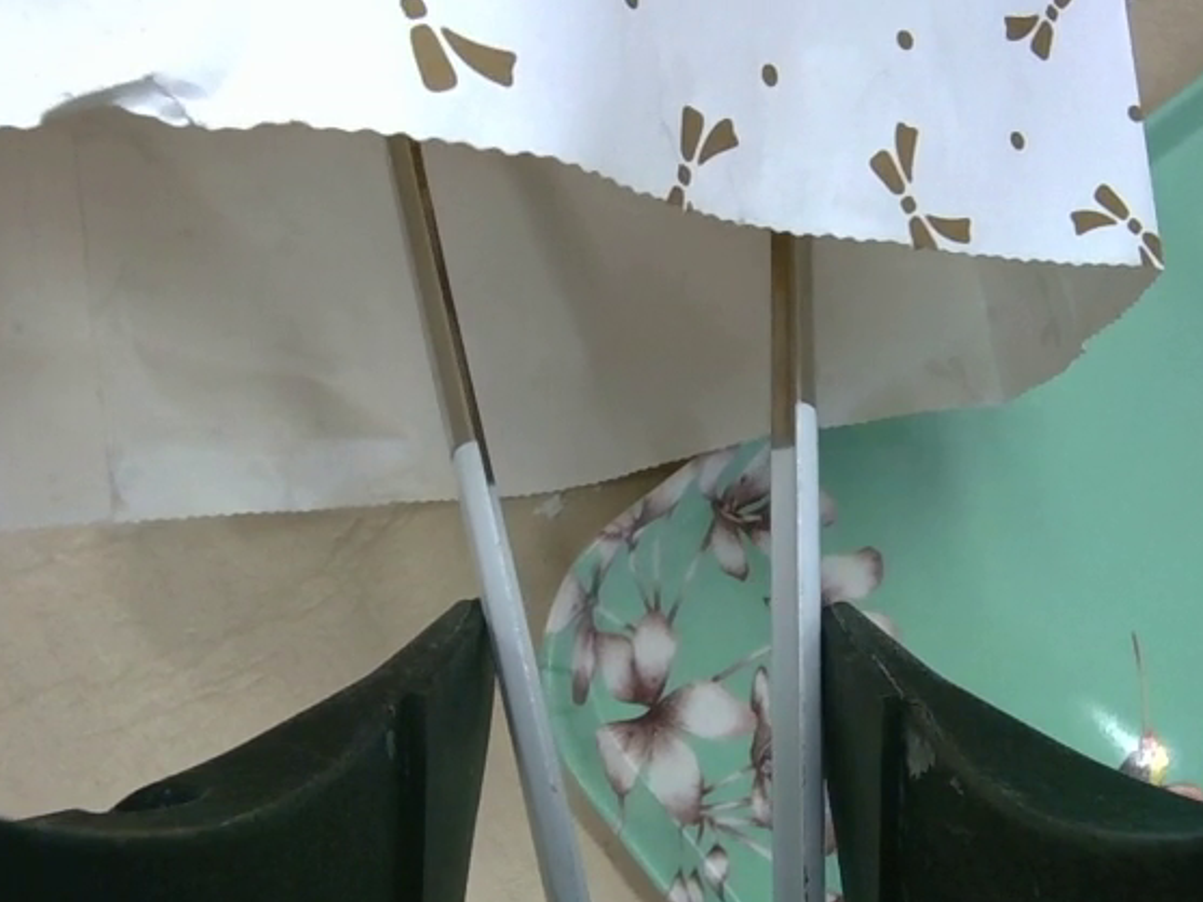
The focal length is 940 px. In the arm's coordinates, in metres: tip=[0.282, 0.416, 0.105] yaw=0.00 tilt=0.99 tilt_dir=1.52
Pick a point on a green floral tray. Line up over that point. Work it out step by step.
Green floral tray: pixel (1154, 544)
Where the gripper would land: (636, 618)
Offset right in the image ~ 0.138 m
Offset up in the image ~ 0.018 m
Image right, in the arm's axes = (cos(yaw), sin(yaw)) = (cos(0.00), sin(0.00)) = (1.000, 0.000)
Image up, in the arm's axes = (-sin(yaw), cos(yaw)) = (0.000, 1.000)
Move = offset right * image right + offset up * image up = 0.138 * (1.000, 0.000) + 0.018 * (0.000, 1.000) = (0.138, 0.018) m
Target = tip + move = (0.282, 0.416) + (0.138, 0.018) = (0.420, 0.434) m
Distance to move = sqrt(0.138**2 + 0.018**2) = 0.139 m
Lined up already (within 0.02 m)? 0.139 >= 0.02, so no
